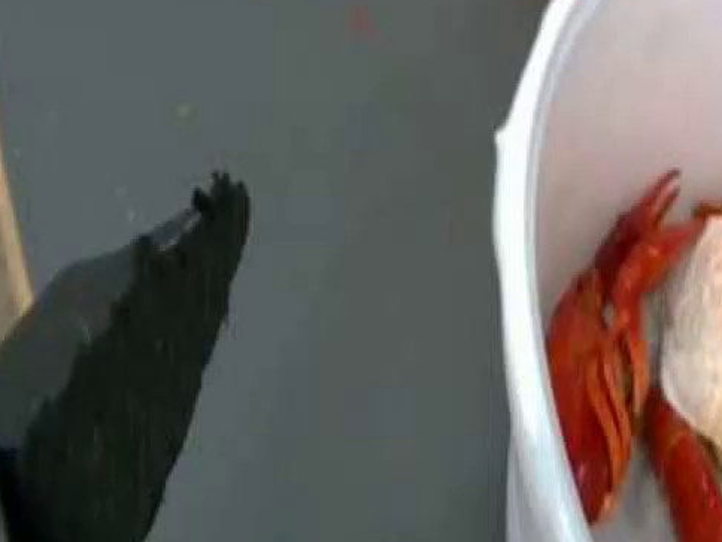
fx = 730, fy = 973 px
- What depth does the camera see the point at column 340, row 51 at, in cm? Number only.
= 29.3
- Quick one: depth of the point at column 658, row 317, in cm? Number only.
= 21.3
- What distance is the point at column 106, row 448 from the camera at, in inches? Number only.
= 3.7
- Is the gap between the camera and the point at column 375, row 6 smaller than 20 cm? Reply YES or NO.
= NO
